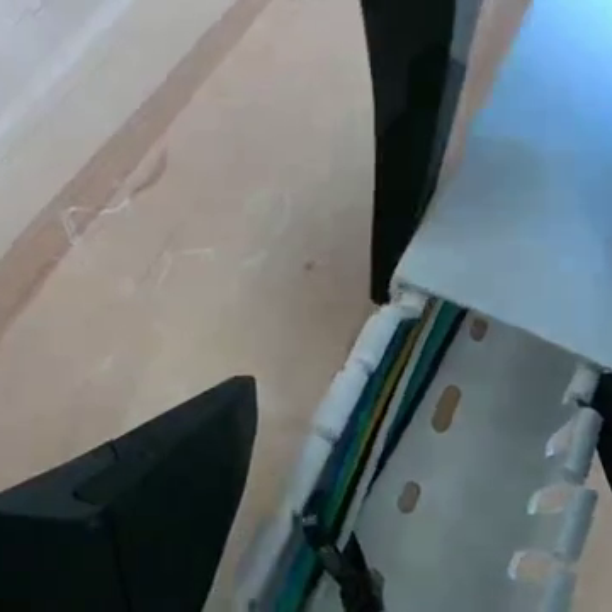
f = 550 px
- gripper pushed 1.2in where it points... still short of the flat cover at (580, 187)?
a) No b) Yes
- a
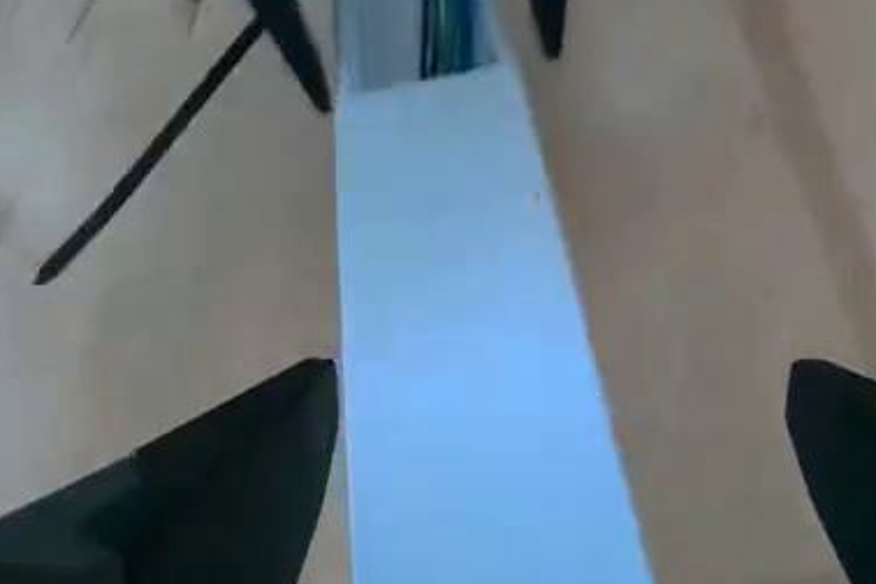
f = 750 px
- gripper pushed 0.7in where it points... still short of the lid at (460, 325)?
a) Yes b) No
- a
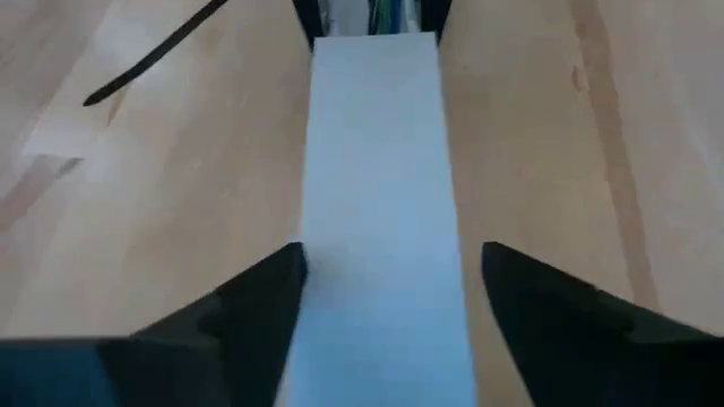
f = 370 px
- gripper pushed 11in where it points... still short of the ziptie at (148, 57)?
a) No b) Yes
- a
